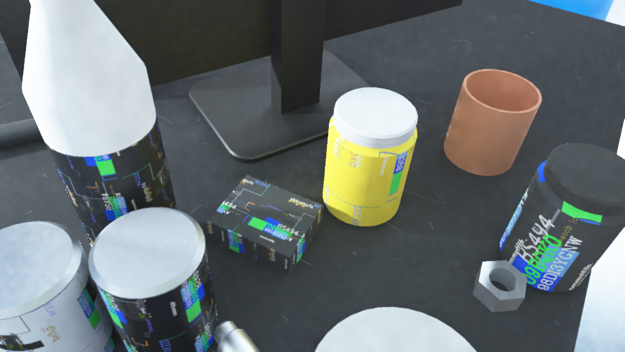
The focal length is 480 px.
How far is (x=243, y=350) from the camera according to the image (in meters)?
0.35

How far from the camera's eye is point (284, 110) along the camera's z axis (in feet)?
1.91

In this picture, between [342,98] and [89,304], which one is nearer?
[89,304]

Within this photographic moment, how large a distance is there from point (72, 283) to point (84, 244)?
0.16 meters

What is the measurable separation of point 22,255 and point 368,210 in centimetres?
28.1

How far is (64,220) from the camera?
0.47 metres

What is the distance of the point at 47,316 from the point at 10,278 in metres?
0.03

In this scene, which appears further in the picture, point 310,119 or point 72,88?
point 310,119

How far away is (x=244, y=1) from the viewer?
49.3 cm

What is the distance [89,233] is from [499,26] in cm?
71.2

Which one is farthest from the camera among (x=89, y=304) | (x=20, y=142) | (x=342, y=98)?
(x=20, y=142)

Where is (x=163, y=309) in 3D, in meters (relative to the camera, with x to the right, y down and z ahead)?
(-0.095, 0.085, 0.305)

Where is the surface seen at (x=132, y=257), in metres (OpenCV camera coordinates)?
(-0.115, 0.052, 0.307)

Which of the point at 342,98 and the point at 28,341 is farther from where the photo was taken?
the point at 342,98

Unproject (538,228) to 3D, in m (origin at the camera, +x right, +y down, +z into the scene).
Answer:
(0.187, 0.043, 0.395)

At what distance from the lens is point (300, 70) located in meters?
0.56

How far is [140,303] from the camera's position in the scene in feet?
0.97

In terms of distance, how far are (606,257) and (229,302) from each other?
149.0 cm

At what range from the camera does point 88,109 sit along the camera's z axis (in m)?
0.29

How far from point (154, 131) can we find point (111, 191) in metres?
0.05

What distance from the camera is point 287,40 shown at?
0.52 m

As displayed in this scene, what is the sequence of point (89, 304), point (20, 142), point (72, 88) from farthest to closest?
point (20, 142) > point (89, 304) > point (72, 88)

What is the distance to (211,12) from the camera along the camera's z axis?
480 millimetres
